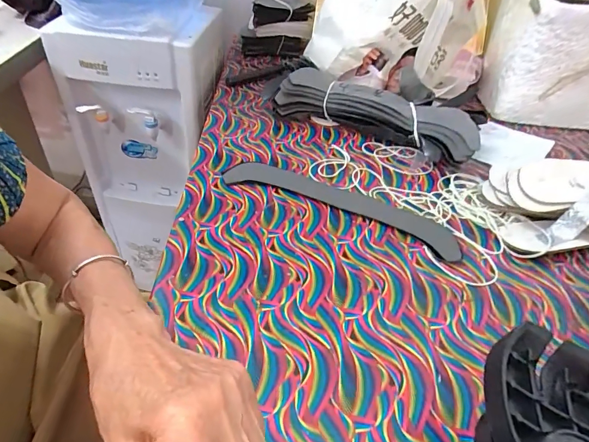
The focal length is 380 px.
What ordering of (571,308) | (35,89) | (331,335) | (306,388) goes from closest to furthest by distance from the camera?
1. (306,388)
2. (331,335)
3. (571,308)
4. (35,89)

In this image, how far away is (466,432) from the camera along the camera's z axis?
1.033 ft

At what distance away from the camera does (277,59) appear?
0.831m

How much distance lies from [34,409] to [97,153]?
0.612m

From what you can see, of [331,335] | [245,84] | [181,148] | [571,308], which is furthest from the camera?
[181,148]

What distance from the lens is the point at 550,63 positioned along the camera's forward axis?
0.682 meters

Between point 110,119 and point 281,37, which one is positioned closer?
point 110,119

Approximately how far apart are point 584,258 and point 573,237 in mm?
27

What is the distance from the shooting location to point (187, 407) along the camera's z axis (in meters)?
0.179

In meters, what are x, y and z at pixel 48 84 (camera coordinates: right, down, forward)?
(-0.716, -0.400, 1.016)

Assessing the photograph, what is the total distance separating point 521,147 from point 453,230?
1.011ft

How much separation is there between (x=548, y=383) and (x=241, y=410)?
0.218 meters

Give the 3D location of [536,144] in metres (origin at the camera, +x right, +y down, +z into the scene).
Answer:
(0.403, -0.130, 0.695)

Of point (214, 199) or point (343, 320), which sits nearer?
point (343, 320)

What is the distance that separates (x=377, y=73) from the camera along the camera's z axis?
65.9 cm

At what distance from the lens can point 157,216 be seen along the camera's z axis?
35.44 inches

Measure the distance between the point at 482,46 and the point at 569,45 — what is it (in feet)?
0.562

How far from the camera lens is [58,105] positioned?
3.493 feet

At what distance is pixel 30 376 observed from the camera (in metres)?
0.345

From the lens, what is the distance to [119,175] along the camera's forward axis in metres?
0.857

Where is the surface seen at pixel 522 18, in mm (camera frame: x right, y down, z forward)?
(386, -349, 704)

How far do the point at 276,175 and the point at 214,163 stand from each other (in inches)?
3.78

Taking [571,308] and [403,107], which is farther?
[403,107]
